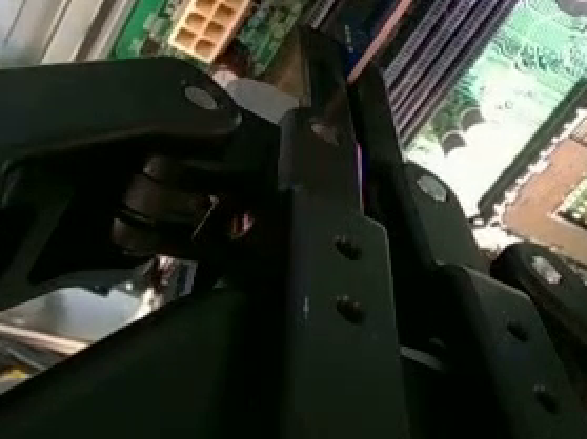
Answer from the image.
<question>From this vantage point, how far off is the spot at pixel <43, 391>, in inches?</question>
<answer>2.7 inches</answer>
<question>Between the spot at pixel <19, 341> and the spot at pixel <457, 101>, how far is it, in inches?</question>
<answer>5.3 inches</answer>
<question>Roughly how far is the spot at pixel <144, 414> from the spot at pixel <43, 391> in the actual scene, in inches?</question>
<answer>0.3 inches</answer>
<question>Which is farther from the spot the photo was taken from, the spot at pixel <144, 414> or the spot at pixel <91, 114>?</question>
<answer>The spot at pixel <91, 114></answer>
